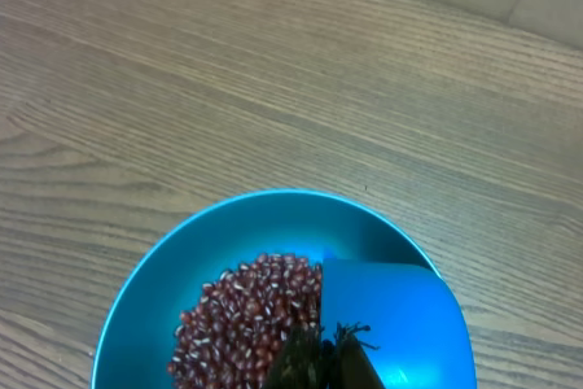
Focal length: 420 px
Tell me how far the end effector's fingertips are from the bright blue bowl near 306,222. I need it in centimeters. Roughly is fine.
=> 14
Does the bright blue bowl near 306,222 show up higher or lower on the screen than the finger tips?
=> higher
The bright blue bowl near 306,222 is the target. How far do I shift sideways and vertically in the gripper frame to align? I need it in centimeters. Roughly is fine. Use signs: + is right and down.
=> (-2, 4)
